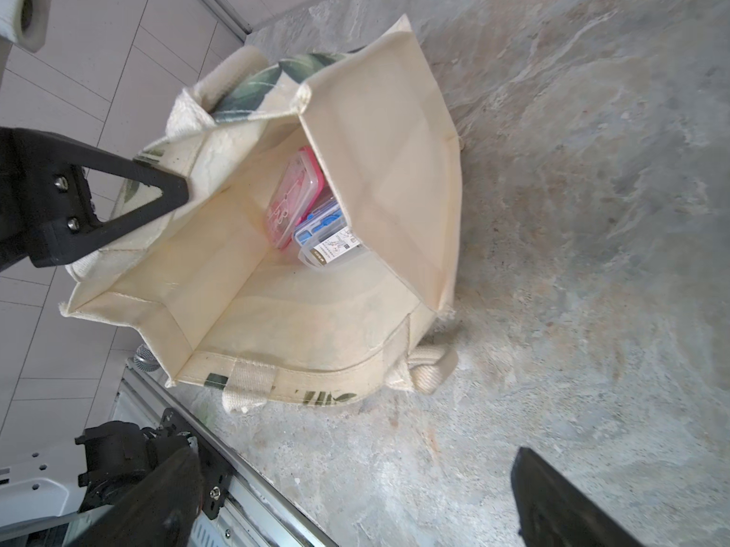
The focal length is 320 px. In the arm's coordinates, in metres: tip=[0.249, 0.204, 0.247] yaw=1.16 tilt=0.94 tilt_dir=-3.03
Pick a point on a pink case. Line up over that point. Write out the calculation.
Pink case: pixel (287, 215)
Going straight down, the gripper lands at: (505, 414)
Offset right in the picture ≈ -0.198 m
Offset up in the picture ≈ 0.201 m
Picture right, in the arm's axes = (cos(yaw), sin(yaw)) = (cos(1.16), sin(1.16)) = (0.399, 0.917)
Picture up, in the arm's axes = (-sin(yaw), cos(yaw)) = (-0.917, 0.399)
Move = offset right × picture right + offset up × picture up = -0.198 × (0.399, 0.917) + 0.201 × (-0.917, 0.399) = (-0.263, -0.101) m
Target = tip + move = (0.249, 0.204) + (-0.263, -0.101) = (-0.014, 0.103) m
Distance to move = √((-0.263)² + (-0.101)²) = 0.282 m
Lined up before the move (within 0.02 m)? 0.282 ≥ 0.02, so no
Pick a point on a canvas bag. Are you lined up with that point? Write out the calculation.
Canvas bag: pixel (262, 327)
Going straight down, the gripper lands at: (505, 414)
Offset right in the picture ≈ -0.203 m
Offset up in the picture ≈ 0.074 m
Picture right, in the arm's axes = (cos(yaw), sin(yaw)) = (cos(1.16), sin(1.16)) = (0.399, 0.917)
Picture up, in the arm's axes = (-sin(yaw), cos(yaw)) = (-0.917, 0.399)
Move = offset right × picture right + offset up × picture up = -0.203 × (0.399, 0.917) + 0.074 × (-0.917, 0.399) = (-0.149, -0.157) m
Target = tip + move = (0.249, 0.204) + (-0.149, -0.157) = (0.100, 0.047) m
Distance to move = √((-0.149)² + (-0.157)²) = 0.216 m
Lined up (within 0.02 m)? 0.216 ≥ 0.02, so no
